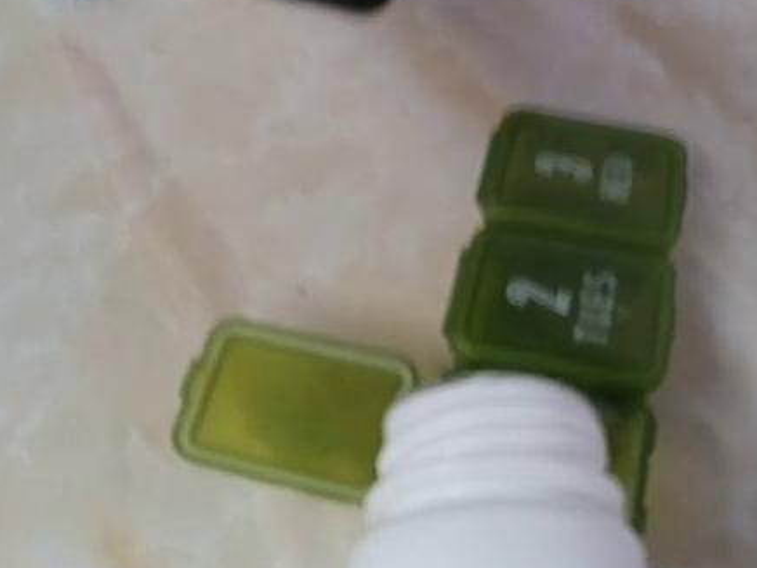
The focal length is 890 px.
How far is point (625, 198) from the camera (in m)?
0.175
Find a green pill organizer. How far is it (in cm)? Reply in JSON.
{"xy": [594, 181], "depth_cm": 17.8}
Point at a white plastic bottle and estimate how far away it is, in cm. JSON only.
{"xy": [495, 494], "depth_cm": 8.4}
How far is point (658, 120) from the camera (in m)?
0.218
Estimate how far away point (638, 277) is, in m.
0.165
